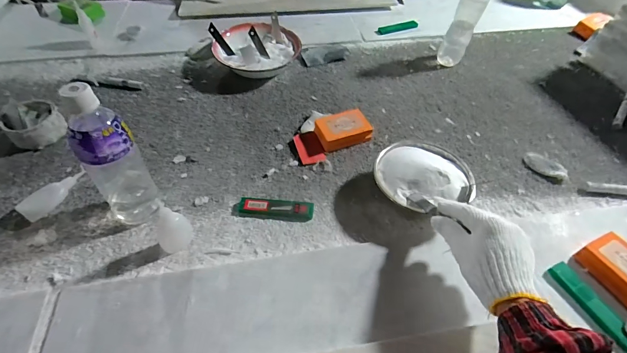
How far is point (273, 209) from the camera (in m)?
0.499
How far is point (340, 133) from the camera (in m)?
0.593
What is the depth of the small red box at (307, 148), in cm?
59.6
